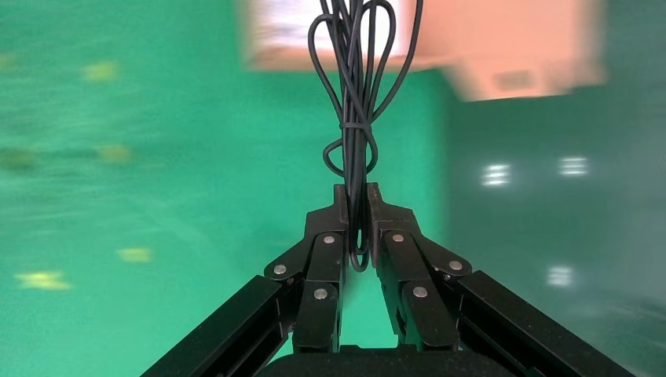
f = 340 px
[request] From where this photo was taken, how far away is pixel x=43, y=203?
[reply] 0.240 m
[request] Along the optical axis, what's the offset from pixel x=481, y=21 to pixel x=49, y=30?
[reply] -0.125 m
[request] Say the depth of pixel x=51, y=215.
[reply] 0.243 m
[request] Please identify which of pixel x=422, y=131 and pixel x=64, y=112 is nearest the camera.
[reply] pixel x=64, y=112
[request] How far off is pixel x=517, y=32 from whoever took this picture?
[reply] 0.376 m
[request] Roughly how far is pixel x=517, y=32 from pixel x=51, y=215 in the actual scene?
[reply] 0.468 m
